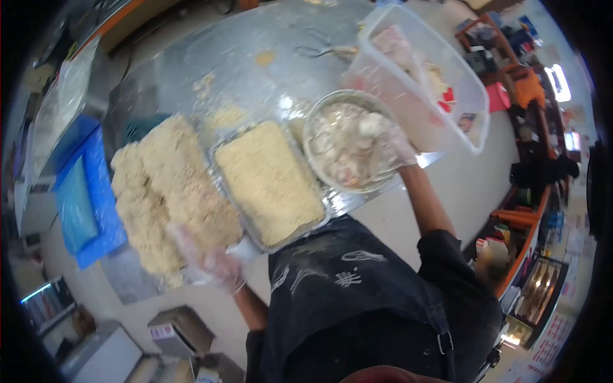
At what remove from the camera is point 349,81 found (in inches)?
18.64

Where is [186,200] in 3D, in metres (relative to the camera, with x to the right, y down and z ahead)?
(-0.246, 0.023, 0.366)

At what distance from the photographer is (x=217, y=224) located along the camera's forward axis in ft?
1.274

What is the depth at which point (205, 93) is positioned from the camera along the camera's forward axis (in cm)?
47.7

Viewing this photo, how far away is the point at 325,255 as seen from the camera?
325 millimetres

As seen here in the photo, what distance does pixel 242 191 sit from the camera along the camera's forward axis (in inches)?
18.74

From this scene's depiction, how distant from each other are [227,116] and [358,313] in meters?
0.536

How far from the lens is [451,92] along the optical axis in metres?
0.434

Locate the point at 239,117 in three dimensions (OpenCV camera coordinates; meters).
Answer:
(-0.173, -0.200, 0.504)

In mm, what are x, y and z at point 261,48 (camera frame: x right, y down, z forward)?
(-130, -448, 499)

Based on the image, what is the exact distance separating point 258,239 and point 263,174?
0.540ft

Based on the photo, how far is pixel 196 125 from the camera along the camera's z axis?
0.480 meters

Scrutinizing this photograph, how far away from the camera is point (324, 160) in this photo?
473 mm

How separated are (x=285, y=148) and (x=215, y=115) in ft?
0.747

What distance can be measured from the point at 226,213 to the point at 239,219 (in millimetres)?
36

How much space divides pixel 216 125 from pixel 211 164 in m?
0.123

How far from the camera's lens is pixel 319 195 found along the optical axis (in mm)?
489

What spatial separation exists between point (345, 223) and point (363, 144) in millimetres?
197
